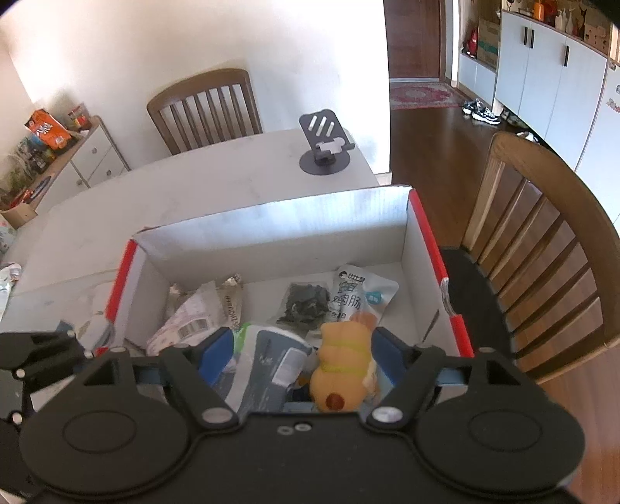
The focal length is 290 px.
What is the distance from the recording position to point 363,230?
0.27 m

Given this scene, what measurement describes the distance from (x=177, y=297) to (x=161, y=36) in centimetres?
108.8

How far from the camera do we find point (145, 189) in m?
0.50

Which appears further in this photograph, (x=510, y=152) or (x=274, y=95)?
(x=274, y=95)

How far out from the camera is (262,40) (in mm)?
831

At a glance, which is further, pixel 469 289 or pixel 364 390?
pixel 469 289

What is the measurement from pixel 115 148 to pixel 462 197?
5.852ft

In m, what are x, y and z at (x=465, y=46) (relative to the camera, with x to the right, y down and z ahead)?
(1.420, -1.921, 1.684)

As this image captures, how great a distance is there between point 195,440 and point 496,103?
2.61m

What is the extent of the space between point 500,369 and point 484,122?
8.027 feet

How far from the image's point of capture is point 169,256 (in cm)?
27.9

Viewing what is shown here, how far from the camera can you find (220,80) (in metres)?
0.90

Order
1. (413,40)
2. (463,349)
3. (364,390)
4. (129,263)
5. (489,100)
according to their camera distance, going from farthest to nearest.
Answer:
1. (413,40)
2. (489,100)
3. (129,263)
4. (364,390)
5. (463,349)

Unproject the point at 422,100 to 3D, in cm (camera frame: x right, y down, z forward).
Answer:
(100.3, -139.1, 201.2)

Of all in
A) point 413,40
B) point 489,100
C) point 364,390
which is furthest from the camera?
point 413,40

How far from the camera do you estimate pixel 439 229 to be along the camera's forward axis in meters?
1.25

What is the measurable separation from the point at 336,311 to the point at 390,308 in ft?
0.18

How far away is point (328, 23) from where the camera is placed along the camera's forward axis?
0.79 m

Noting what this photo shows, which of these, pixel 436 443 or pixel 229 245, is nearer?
pixel 436 443

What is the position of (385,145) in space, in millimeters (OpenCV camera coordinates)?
(388, -573, 1267)

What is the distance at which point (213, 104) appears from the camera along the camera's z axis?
3.313ft

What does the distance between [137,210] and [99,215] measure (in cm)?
12.8

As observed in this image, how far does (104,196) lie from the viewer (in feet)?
1.75
